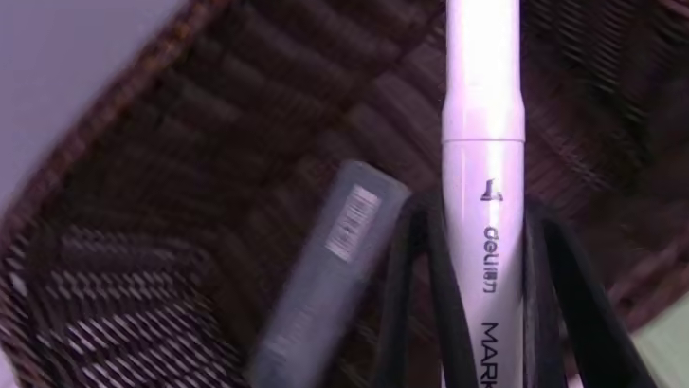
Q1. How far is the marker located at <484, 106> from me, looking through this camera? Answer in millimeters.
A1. Somewhere near 116 mm.

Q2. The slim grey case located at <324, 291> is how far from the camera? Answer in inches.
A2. 11.6 in, roughly.

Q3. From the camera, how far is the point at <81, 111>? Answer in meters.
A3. The depth is 0.279 m.

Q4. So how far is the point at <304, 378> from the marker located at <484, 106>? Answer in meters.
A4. Somewhere around 0.217 m.

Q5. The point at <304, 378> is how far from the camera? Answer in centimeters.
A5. 30.0 cm from the camera.

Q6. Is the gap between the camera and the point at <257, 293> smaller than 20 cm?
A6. nope

